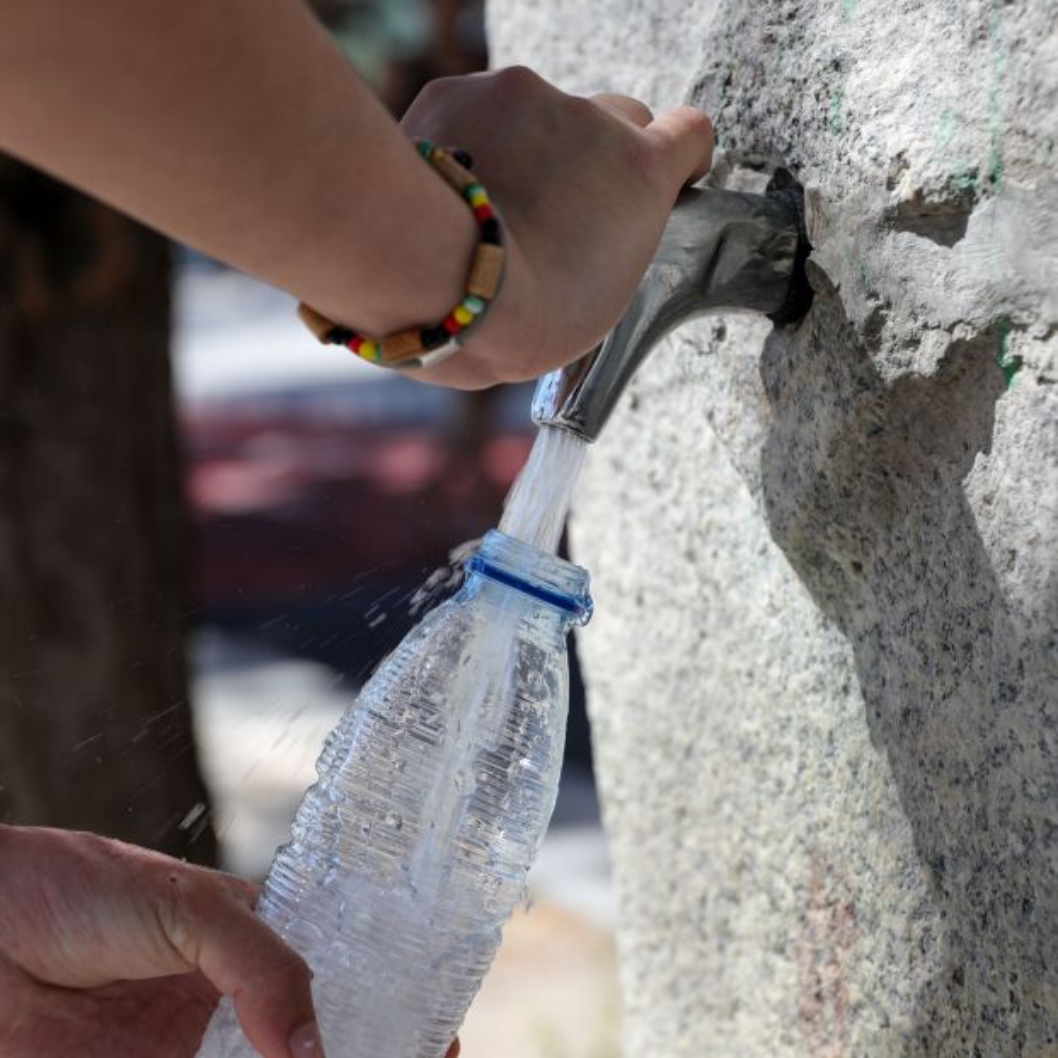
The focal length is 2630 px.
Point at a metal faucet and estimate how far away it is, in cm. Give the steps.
Location: (690, 287)
Edge pixels: (540, 423), (799, 198)
Apparent span = sqrt((799 - 540)^2 + (423 - 198)^2) = 343 px
Real span ≈ 8.9 cm
Depth = focal length * real span / apparent span = 2630 * 8.9 / 343 = 68.2 cm
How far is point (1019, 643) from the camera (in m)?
0.624
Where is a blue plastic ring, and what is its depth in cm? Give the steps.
Location: (530, 588)
Edge pixels: (467, 563), (590, 614)
Apparent span = sqrt((590 - 467)^2 + (614 - 563)^2) = 133 px
Real span ≈ 3.4 cm
Depth = focal length * real span / apparent span = 2630 * 3.4 / 133 = 67.2 cm
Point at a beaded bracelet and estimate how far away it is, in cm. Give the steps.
Location: (469, 304)
Edge pixels: (384, 365), (488, 193)
Apparent span = sqrt((488 - 384)^2 + (365 - 193)^2) = 201 px
Real span ≈ 4.5 cm
Depth = focal length * real span / apparent span = 2630 * 4.5 / 201 = 58.9 cm
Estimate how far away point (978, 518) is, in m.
0.639
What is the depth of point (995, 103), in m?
0.615
